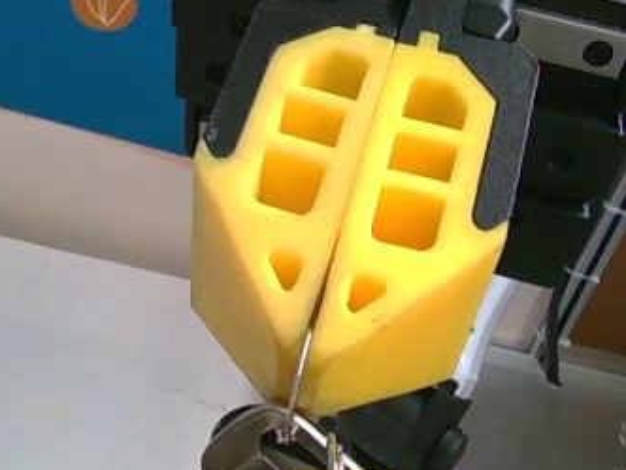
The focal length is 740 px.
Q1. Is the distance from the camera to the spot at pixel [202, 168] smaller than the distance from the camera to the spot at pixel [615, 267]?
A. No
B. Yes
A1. B

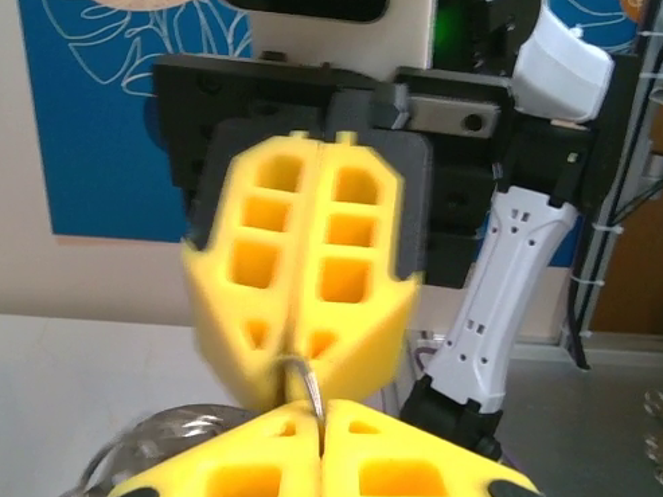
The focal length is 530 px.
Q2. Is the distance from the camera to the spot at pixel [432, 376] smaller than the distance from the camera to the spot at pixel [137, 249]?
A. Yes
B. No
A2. A

